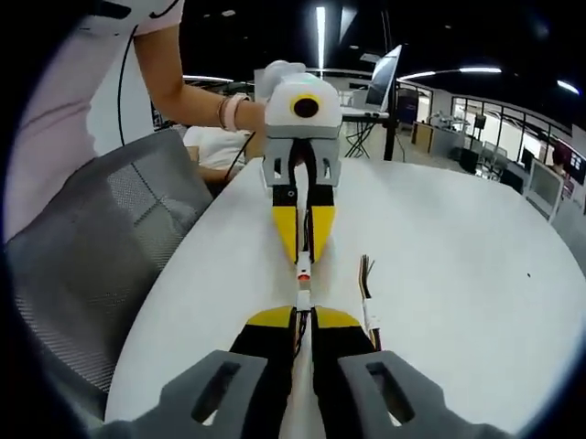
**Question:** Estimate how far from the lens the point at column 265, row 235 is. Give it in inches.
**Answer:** Measured from the camera, the point at column 265, row 235 is 11 inches away.

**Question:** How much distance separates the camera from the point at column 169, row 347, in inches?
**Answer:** The photo places the point at column 169, row 347 at a depth of 5 inches.

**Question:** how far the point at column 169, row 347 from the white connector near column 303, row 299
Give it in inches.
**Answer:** As the crow flies, the point at column 169, row 347 to the white connector near column 303, row 299 is 6 inches.

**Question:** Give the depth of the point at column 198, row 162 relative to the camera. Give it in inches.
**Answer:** The point at column 198, row 162 sits 32 inches from the camera.

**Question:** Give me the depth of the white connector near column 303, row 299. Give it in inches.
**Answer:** The photo places the white connector near column 303, row 299 at a depth of 5 inches.

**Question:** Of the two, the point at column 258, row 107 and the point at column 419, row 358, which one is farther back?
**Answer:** Between the point at column 419, row 358 and the point at column 258, row 107, the one that lies farther from the camera is the point at column 258, row 107.

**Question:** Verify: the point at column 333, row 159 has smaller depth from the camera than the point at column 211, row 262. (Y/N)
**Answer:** Y.

